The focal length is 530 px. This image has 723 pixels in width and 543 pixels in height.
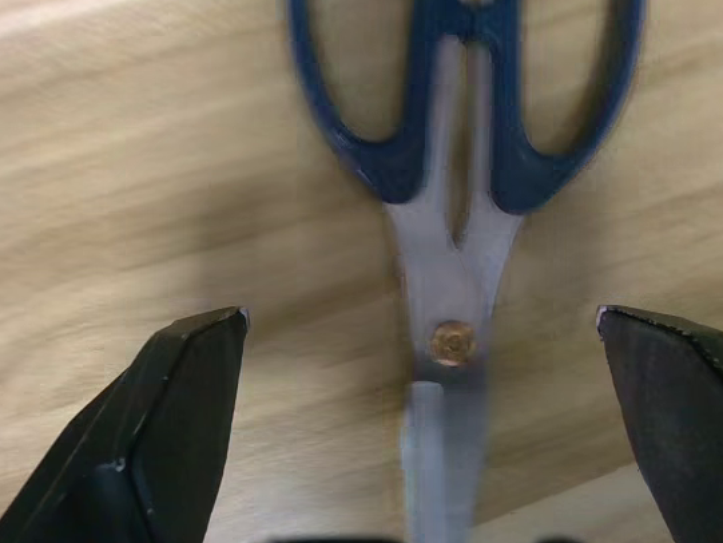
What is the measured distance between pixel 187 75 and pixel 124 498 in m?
0.097

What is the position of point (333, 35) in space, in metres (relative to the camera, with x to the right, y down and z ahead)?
(-0.007, -0.056, 0.125)

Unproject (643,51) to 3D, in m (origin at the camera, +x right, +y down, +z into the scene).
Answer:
(0.069, -0.054, 0.127)

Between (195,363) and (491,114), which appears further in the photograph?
(491,114)

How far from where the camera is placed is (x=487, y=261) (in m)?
0.121

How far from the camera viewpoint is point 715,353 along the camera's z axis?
7.2cm

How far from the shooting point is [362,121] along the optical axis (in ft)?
0.407

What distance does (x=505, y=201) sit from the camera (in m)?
0.119

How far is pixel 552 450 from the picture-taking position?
0.404 feet

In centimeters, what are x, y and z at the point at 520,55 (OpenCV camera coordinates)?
(3.7, -5.1, 12.2)

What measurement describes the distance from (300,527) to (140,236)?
0.077 metres

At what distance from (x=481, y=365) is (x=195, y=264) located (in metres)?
0.070

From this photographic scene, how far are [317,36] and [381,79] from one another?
1.8 cm

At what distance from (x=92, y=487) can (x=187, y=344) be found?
0.023 m

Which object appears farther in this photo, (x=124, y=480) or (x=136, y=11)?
(x=136, y=11)

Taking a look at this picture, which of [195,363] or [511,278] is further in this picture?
[511,278]

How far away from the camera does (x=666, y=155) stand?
12.6 centimetres

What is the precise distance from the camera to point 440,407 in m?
0.121

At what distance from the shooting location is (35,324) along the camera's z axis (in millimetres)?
124

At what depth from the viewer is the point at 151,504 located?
0.065 m

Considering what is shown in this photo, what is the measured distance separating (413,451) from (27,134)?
0.379 ft
